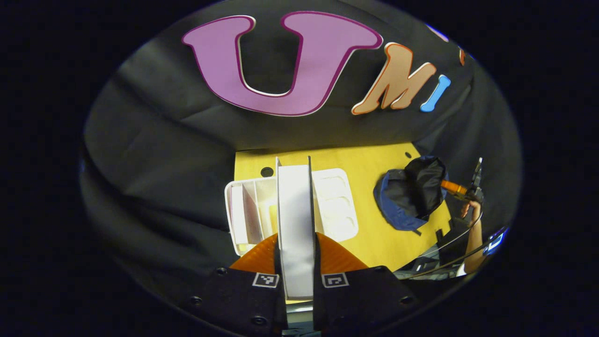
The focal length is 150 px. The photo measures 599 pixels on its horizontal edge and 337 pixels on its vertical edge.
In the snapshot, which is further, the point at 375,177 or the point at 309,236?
the point at 375,177

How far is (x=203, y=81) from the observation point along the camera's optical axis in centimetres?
21.0

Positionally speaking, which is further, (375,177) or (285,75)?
(375,177)

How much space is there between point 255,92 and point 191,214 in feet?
2.183

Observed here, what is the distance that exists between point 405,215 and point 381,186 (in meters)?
0.187

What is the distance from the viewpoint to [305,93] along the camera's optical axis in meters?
0.258

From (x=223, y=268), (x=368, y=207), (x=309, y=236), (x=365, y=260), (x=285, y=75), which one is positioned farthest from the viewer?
(x=368, y=207)

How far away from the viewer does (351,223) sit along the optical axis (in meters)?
0.379

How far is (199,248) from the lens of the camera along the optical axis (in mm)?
522

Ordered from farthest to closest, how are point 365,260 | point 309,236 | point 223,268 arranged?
point 365,260
point 309,236
point 223,268

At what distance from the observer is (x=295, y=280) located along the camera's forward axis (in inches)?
4.04

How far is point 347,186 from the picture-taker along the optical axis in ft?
1.405

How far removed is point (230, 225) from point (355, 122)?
0.531 meters

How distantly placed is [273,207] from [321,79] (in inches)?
18.93

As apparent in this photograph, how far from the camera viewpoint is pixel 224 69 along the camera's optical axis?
198 mm

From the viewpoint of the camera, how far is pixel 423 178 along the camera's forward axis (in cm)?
49.1

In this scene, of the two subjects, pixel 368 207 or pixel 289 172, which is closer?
pixel 289 172

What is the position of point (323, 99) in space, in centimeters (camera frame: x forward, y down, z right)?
(26.2, -16.0, 4.7)

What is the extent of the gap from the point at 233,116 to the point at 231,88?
0.106 meters

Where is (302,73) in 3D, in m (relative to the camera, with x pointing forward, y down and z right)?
(0.210, -0.193, 0.006)

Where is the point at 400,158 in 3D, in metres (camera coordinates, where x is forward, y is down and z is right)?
(0.737, -0.081, 0.600)

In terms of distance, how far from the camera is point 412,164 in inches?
22.16

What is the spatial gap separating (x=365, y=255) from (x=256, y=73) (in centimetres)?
71.6
